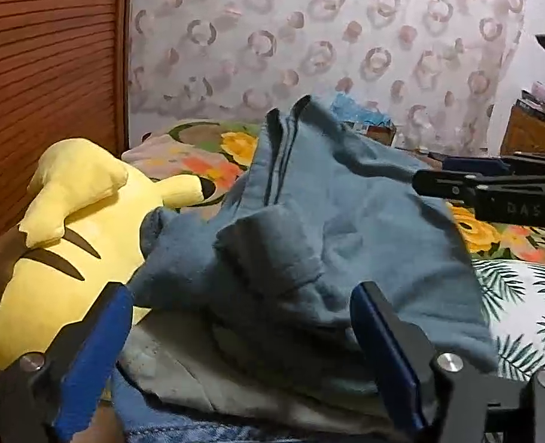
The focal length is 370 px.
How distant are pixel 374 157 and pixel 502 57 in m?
2.02

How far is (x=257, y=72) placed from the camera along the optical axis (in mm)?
1777

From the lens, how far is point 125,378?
11.7 cm

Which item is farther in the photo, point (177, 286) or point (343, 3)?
point (343, 3)

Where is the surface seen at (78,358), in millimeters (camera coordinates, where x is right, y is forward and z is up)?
(-45, 74, -33)

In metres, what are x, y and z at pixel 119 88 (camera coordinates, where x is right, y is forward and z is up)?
(-0.429, 0.939, 0.375)

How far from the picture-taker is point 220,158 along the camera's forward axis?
1.02m

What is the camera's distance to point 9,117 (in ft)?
1.59

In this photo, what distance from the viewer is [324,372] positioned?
0.393ft

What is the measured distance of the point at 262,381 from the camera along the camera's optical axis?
0.12 m

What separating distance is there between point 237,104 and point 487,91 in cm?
140.7

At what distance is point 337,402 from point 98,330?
85 mm

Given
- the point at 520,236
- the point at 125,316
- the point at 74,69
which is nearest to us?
the point at 125,316

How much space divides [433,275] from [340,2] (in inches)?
71.46

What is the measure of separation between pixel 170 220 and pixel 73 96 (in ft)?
2.42

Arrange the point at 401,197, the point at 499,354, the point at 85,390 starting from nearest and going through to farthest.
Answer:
the point at 85,390
the point at 401,197
the point at 499,354

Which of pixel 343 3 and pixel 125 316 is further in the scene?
pixel 343 3

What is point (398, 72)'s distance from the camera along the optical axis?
1739 mm

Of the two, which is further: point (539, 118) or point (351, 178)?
point (539, 118)

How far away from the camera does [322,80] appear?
1790mm

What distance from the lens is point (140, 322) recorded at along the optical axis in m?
0.13

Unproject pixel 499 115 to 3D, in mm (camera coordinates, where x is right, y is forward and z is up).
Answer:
(1340, 1803, 582)
